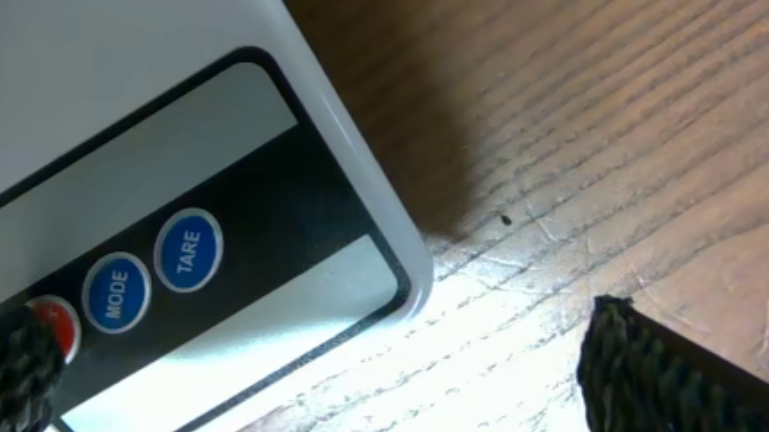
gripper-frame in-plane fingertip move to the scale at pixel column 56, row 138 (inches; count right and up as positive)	[-1.6, 1.3]
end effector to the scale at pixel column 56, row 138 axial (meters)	0.008
